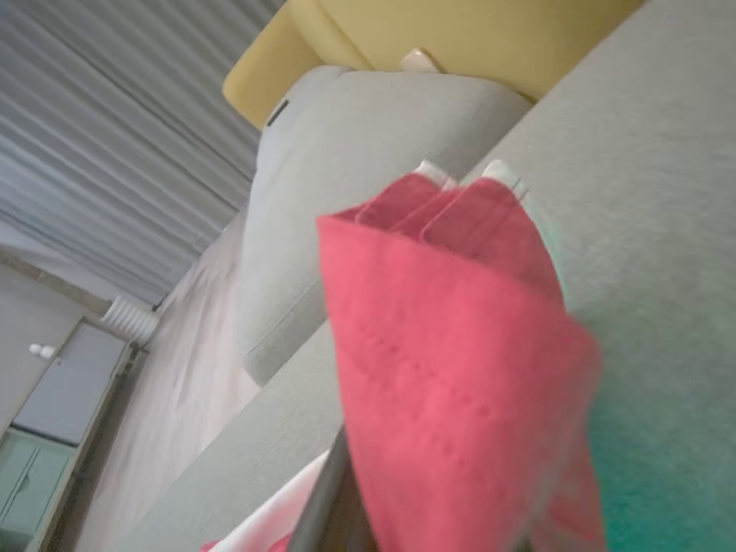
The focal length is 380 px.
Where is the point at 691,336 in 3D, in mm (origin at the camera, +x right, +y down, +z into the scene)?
(113, 21, 118)

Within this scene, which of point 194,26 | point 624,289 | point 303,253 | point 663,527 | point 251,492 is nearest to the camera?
point 663,527

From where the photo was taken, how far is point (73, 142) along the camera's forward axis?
3.218 m

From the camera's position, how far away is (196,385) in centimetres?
172.3

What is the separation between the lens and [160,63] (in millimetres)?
3108

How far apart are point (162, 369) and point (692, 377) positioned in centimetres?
265.9

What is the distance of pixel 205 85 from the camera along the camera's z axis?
322.5 centimetres

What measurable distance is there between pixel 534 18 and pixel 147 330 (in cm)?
345.2

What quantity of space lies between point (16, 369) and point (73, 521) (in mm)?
1150

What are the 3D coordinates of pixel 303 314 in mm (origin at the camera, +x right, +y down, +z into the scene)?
(-87, 54, 530)

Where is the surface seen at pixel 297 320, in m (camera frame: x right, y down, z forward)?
(-0.097, 0.062, 0.533)

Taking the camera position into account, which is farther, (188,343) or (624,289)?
(188,343)

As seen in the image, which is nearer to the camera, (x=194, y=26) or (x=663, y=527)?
(x=663, y=527)

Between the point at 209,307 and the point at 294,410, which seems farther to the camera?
the point at 209,307

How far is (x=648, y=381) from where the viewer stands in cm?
12.0

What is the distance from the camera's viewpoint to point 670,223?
0.149 metres

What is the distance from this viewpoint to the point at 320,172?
26.79 inches

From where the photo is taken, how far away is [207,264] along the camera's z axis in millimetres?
3262

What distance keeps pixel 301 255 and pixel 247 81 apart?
2.374 metres

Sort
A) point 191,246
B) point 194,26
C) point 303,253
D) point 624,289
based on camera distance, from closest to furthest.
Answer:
point 624,289, point 303,253, point 194,26, point 191,246

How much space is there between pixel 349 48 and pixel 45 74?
2.845m

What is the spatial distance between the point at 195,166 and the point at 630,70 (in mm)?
3708

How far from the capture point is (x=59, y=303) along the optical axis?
316.1cm
